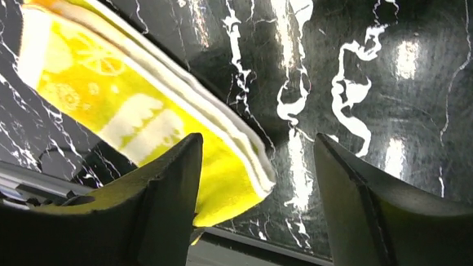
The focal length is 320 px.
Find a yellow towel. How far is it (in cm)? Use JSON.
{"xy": [86, 61], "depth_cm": 25.7}
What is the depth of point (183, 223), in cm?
11.4
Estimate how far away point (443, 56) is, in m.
0.16
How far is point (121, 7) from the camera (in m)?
0.23
